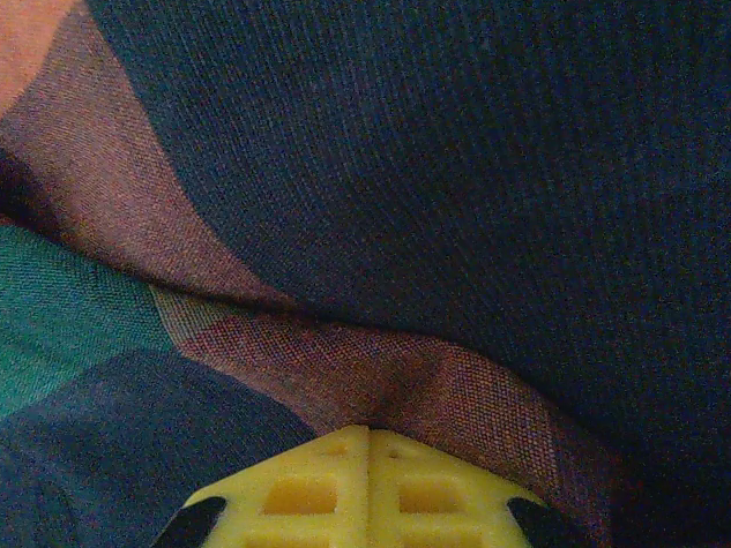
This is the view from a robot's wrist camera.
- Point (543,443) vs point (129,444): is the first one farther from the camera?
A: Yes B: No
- B
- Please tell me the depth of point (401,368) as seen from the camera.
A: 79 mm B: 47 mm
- A
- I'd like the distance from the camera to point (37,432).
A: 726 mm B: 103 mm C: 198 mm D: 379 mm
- B
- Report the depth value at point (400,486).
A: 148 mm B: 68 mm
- B
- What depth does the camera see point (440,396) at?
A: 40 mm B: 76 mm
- B
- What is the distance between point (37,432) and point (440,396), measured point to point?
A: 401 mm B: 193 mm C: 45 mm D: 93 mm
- D
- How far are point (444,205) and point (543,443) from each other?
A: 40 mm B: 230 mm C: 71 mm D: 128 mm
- A
